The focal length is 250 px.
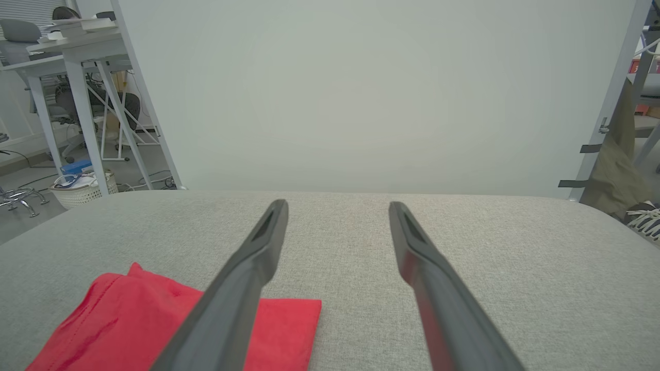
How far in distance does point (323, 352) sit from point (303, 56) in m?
0.61

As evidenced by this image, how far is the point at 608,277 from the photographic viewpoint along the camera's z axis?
26.5 cm

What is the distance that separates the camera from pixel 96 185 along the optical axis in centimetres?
132.8

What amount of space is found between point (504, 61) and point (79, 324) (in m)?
0.78

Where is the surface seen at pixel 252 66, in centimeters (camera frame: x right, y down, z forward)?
(-19.6, -31.0, 65.3)

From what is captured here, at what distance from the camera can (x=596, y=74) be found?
503mm

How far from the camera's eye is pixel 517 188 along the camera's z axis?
649 mm

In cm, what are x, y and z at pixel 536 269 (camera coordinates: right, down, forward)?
(23.7, 9.6, 28.1)

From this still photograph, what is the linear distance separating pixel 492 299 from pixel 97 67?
186.2 centimetres

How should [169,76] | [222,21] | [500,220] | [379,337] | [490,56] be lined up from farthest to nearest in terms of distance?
[169,76] → [222,21] → [490,56] → [500,220] → [379,337]

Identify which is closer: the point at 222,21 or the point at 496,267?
the point at 496,267

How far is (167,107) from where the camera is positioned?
767 millimetres

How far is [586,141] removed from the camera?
56.7cm

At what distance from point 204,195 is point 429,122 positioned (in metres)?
0.55

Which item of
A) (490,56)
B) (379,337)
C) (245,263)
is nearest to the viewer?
(245,263)

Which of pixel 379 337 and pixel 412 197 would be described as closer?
pixel 379 337

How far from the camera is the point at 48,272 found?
0.34 m

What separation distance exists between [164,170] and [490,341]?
84.60 inches

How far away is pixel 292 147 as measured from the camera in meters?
0.73

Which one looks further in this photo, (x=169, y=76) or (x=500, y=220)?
(x=169, y=76)

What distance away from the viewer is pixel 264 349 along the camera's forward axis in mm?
203

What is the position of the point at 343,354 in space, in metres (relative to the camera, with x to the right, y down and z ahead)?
(0.013, 0.146, 0.216)

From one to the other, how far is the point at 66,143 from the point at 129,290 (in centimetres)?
337.7
